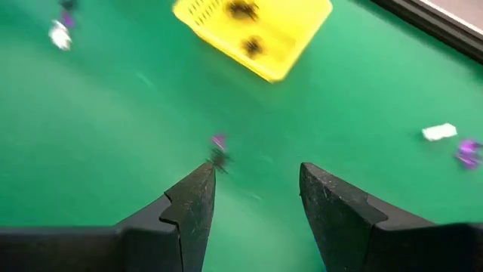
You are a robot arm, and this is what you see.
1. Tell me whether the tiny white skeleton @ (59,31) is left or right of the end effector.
left
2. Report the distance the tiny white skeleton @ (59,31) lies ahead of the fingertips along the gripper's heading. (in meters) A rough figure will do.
0.29
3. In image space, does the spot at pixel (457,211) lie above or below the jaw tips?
below
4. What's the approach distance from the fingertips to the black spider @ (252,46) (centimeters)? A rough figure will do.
26
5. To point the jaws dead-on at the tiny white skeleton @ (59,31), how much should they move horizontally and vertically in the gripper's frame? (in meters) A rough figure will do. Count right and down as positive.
[-0.28, -0.07]
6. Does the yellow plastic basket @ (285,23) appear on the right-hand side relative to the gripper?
yes
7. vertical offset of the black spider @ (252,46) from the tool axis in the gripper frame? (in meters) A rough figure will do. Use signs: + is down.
-0.05
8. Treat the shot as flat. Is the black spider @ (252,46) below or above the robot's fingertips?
above
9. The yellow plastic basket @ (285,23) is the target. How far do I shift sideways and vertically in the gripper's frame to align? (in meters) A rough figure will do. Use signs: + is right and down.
[0.05, -0.08]
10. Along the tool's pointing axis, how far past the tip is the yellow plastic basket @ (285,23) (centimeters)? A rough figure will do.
27
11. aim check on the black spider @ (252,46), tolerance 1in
no
